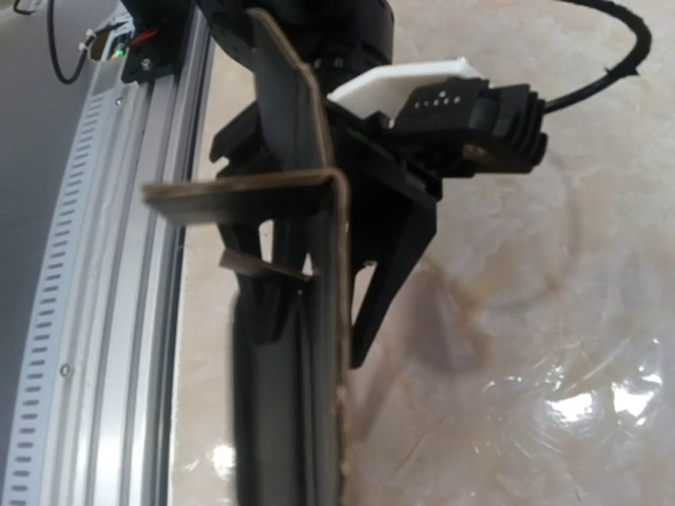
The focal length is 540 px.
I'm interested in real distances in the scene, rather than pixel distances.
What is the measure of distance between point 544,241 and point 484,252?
39 mm

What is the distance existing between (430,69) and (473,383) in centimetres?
18.8

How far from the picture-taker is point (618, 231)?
31.7 cm

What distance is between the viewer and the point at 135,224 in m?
0.438

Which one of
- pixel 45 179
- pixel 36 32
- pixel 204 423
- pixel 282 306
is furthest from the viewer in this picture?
pixel 36 32

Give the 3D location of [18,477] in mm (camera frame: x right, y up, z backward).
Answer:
(-237, -169, -354)

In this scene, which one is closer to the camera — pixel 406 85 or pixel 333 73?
pixel 406 85

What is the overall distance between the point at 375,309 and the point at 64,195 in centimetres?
37.7

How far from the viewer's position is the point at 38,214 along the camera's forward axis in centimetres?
47.6

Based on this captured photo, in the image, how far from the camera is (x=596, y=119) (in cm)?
35.8

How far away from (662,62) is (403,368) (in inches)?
12.11

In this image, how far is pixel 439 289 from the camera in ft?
1.101

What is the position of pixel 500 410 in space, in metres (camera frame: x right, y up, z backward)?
(0.095, -0.089, -0.291)

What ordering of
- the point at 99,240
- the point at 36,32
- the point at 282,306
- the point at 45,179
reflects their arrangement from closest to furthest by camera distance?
the point at 282,306 → the point at 99,240 → the point at 45,179 → the point at 36,32

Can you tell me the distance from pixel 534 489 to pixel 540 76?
0.297m

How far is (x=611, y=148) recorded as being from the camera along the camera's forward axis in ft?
1.131

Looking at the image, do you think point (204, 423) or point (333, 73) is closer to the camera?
point (333, 73)

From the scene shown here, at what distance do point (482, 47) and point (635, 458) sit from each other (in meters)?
0.326

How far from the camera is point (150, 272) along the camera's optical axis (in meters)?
0.410

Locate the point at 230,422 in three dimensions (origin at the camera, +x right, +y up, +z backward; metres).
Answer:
(-0.065, -0.108, -0.334)

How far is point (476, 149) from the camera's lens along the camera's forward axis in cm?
18.6

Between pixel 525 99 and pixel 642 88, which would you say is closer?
pixel 525 99

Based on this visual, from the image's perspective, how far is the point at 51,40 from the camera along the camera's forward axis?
0.612 m
